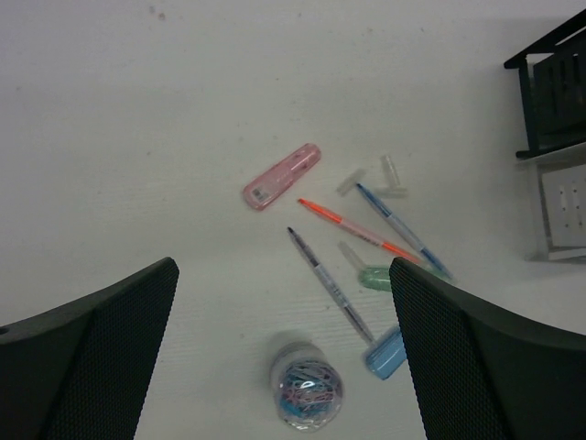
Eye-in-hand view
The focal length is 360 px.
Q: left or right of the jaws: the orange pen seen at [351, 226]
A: Easy: right.
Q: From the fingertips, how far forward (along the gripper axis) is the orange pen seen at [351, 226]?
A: 0.148 meters in the pointing direction.
